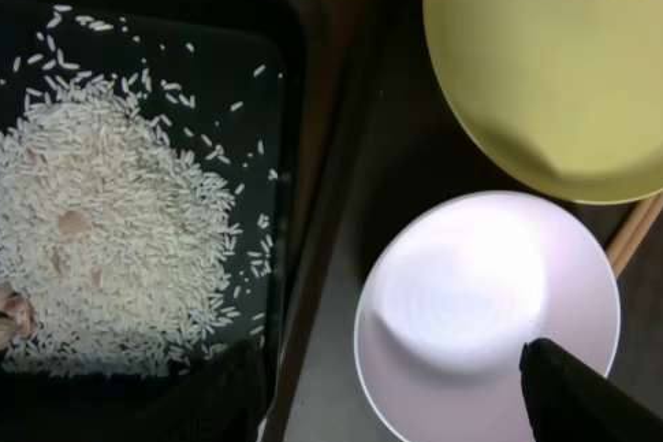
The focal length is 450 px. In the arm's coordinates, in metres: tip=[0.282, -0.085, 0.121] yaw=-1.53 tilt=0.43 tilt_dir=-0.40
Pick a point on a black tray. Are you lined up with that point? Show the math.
Black tray: at (224, 14)
Spot straight below the gripper: (338, 255)
Error right in the image ≈ -0.052 m
Error up in the image ≈ 0.110 m
Image right, in the arm's axes = (cos(yaw), sin(yaw)) = (cos(-1.53), sin(-1.53)) = (0.041, -0.999)
Image up, in the arm's axes = (-sin(yaw), cos(yaw)) = (0.999, 0.041)
Move = error right · image right + error up · image up = -0.052 · (0.041, -0.999) + 0.110 · (0.999, 0.041) = (0.108, 0.056) m
New position = tip + move = (0.282, -0.085) + (0.108, 0.056) = (0.390, -0.029) m
Length of the move = √(0.108² + 0.056²) = 0.122 m
Lined up (within 0.02 m)? 0.122 ≥ 0.02, so no
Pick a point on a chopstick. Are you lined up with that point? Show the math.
Chopstick: at (637, 225)
Spot straight below the gripper: (338, 255)
Error right in the image ≈ 0.168 m
Error up in the image ≈ 0.013 m
Image right, in the arm's axes = (cos(yaw), sin(yaw)) = (cos(-1.53), sin(-1.53)) = (0.041, -0.999)
Image up, in the arm's axes = (-sin(yaw), cos(yaw)) = (0.999, 0.041)
Move = error right · image right + error up · image up = 0.168 · (0.041, -0.999) + 0.013 · (0.999, 0.041) = (0.020, -0.167) m
New position = tip + move = (0.282, -0.085) + (0.020, -0.167) = (0.302, -0.252) m
Length of the move = √(0.020² + (-0.167)²) = 0.168 m
Lined up (within 0.02 m)? 0.168 ≥ 0.02, so no
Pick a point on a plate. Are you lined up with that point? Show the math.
Plate: at (598, 54)
Spot straight below the gripper: (338, 255)
Error right in the image ≈ 0.137 m
Error up in the image ≈ 0.105 m
Image right, in the arm's axes = (cos(yaw), sin(yaw)) = (cos(-1.53), sin(-1.53)) = (0.041, -0.999)
Image up, in the arm's axes = (-sin(yaw), cos(yaw)) = (0.999, 0.041)
Move = error right · image right + error up · image up = 0.137 · (0.041, -0.999) + 0.105 · (0.999, 0.041) = (0.111, -0.133) m
New position = tip + move = (0.282, -0.085) + (0.111, -0.133) = (0.393, -0.218) m
Length of the move = √(0.111² + (-0.133)²) = 0.173 m
Lined up (within 0.02 m)? 0.173 ≥ 0.02, so no
